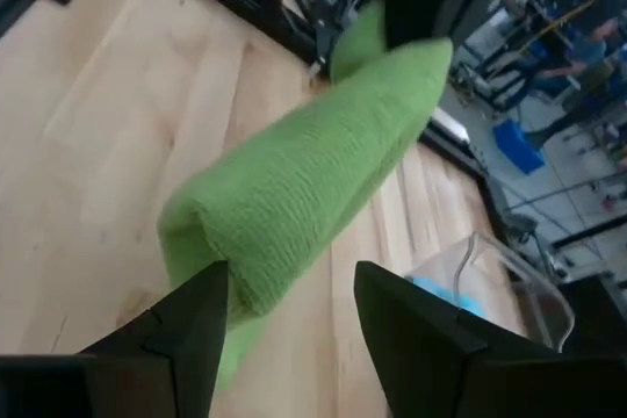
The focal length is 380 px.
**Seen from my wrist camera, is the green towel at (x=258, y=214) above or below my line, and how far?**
Looking through the wrist camera, the vertical separation between the gripper's forward line and the green towel at (x=258, y=214) is 2.0 cm up.

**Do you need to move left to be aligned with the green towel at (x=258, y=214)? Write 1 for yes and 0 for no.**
1

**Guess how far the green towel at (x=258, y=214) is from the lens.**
The image puts the green towel at (x=258, y=214) at a depth of 10.0 cm.

